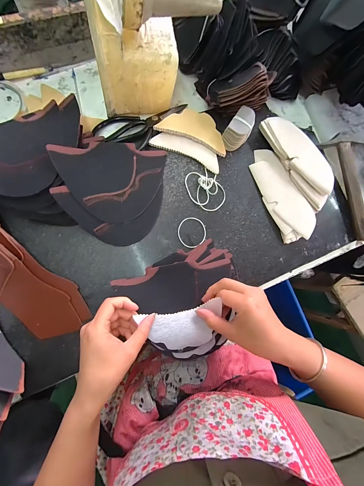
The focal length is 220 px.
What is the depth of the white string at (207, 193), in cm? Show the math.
Edge pixels: (191, 171), (215, 211)
Actual size: about 8.5 cm
Size in the image = sqrt((215 - 191)^2 + (211 - 171)^2) = 47 px
Distance from the camera = focal length * actual size / size in the image = 220 * 8.5 / 47 = 39.8 cm
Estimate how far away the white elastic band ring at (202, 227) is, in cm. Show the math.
Edge pixels: (191, 217), (191, 249)
Actual size: about 5.7 cm
Size in the image = 249 - 217 = 32 px
Distance from the camera = focal length * actual size / size in the image = 220 * 5.7 / 32 = 39.2 cm
